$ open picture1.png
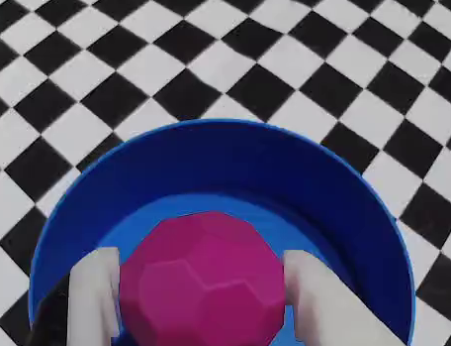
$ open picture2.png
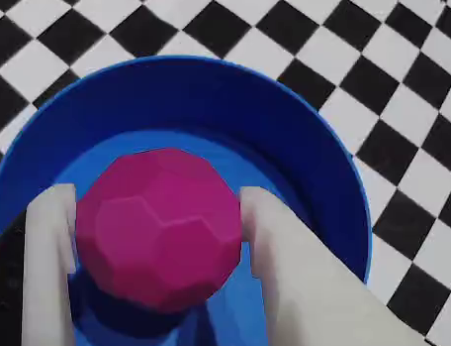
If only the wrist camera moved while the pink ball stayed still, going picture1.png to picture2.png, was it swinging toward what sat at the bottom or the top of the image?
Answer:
The bottom
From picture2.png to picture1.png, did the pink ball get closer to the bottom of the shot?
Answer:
Yes
